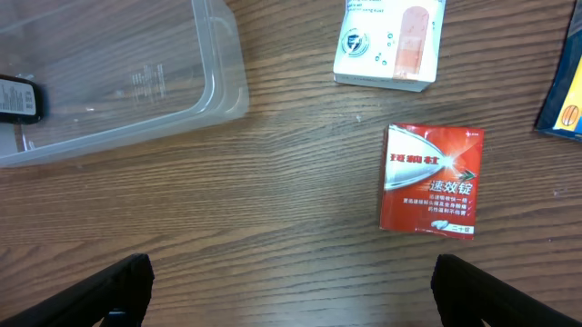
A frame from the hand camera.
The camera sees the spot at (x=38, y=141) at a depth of 35.7 centimetres.
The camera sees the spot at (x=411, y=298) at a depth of 26.4 centimetres.
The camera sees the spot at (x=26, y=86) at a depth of 33.2 centimetres.
